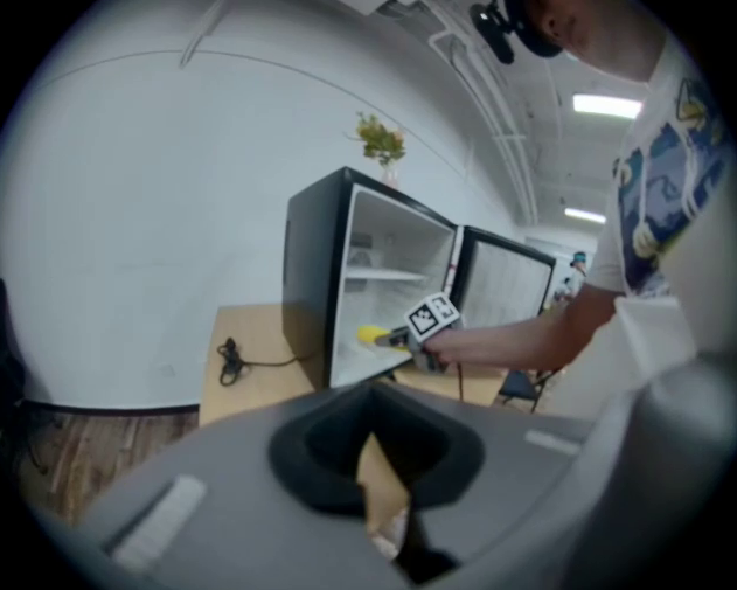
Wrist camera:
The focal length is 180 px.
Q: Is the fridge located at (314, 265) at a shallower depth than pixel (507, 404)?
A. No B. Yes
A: B. Yes
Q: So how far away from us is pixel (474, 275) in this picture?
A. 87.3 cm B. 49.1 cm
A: B. 49.1 cm
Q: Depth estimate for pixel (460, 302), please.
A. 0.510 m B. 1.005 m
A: A. 0.510 m
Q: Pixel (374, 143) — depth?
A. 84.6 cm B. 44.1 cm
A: B. 44.1 cm
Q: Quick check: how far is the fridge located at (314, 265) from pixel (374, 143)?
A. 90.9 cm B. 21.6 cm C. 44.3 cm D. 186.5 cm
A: C. 44.3 cm
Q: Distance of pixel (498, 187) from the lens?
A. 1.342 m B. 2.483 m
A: B. 2.483 m
